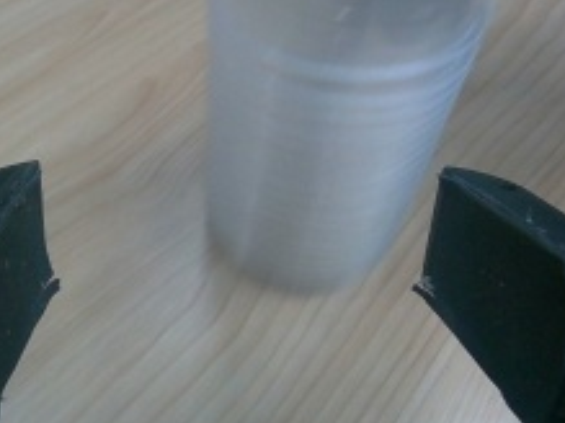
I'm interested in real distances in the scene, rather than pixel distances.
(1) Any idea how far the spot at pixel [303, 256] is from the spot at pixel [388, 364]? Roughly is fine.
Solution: 5 cm
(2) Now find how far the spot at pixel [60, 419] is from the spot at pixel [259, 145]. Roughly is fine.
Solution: 10 cm
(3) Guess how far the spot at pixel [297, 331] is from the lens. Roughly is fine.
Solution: 19 cm
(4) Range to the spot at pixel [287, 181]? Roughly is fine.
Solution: 15 cm
